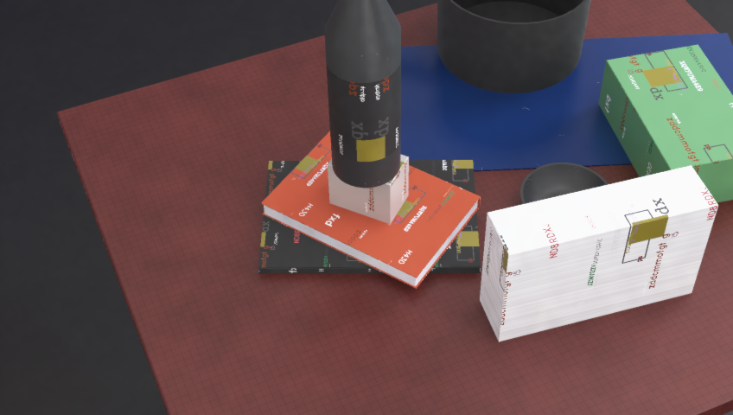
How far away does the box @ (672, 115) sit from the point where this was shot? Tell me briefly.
The camera sees the box @ (672, 115) at a depth of 133 cm.

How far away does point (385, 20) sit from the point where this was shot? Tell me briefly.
The camera sees point (385, 20) at a depth of 110 cm.

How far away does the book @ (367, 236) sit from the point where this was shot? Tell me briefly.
The camera sees the book @ (367, 236) at a depth of 127 cm.

